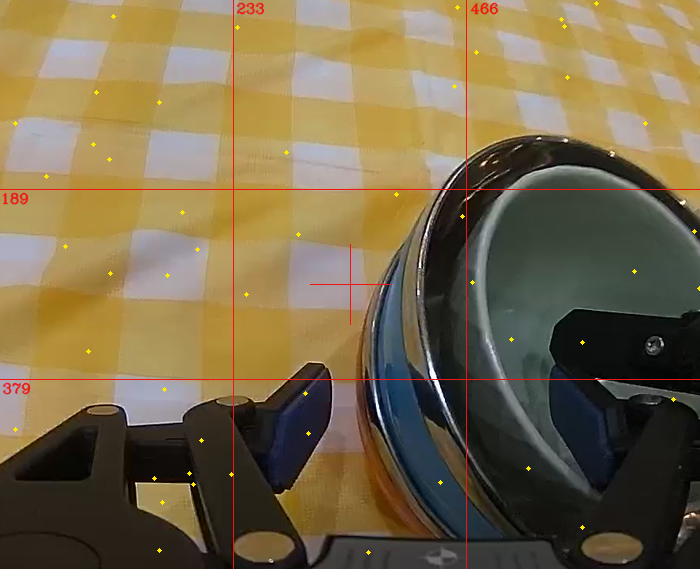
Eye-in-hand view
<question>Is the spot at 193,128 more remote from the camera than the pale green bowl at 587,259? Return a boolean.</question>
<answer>true</answer>
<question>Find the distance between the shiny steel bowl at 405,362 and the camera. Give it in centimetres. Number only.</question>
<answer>12.5</answer>
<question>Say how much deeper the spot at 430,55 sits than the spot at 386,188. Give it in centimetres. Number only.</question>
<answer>5.1</answer>
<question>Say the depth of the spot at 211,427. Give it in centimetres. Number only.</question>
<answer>9.7</answer>
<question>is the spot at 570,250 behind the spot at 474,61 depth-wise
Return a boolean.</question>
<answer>false</answer>
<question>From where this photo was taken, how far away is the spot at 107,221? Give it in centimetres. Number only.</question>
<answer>22.3</answer>
